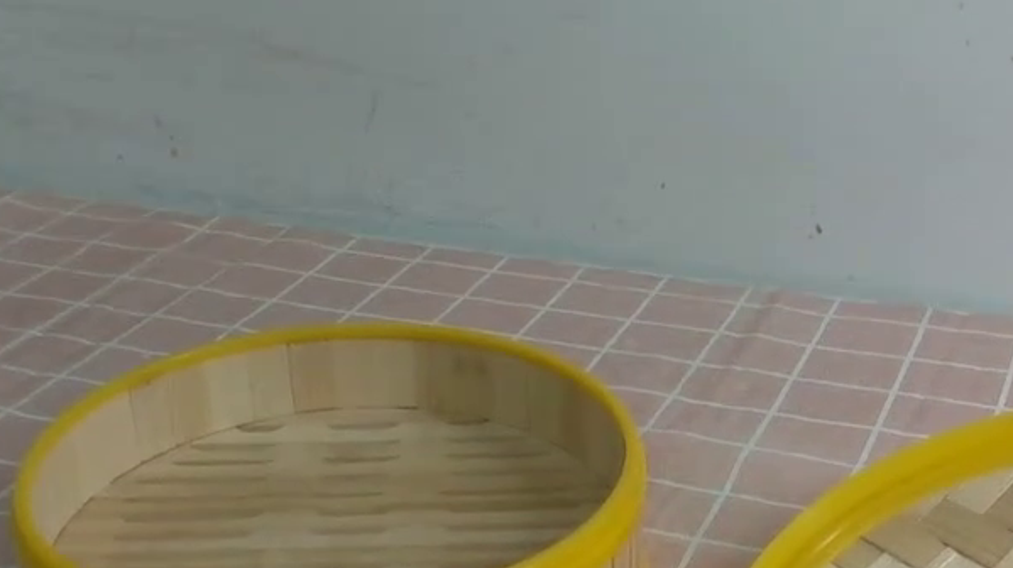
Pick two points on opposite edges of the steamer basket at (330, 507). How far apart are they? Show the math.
Actual size ~ 20.6 cm
Edges: (21, 556), (641, 556)
Apparent size = 641 - 21 = 620 px
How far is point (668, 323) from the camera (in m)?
0.807
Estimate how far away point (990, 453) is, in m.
0.559
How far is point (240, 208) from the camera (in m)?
0.965
